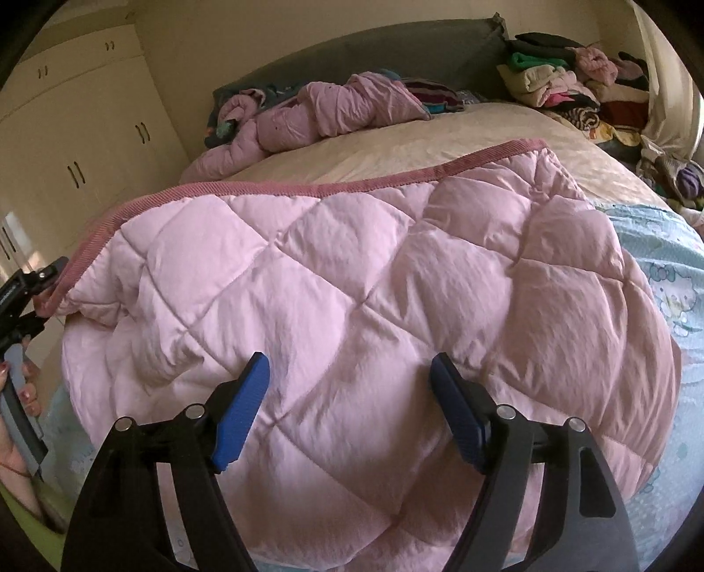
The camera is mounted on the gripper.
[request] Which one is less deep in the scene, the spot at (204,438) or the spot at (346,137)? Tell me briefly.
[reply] Going with the spot at (204,438).
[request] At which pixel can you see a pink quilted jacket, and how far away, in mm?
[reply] (352,308), 142 millimetres
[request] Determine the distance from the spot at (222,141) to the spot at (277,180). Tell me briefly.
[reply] Approximately 795 millimetres.
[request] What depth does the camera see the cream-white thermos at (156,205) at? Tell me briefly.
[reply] I can't find the cream-white thermos in this picture.
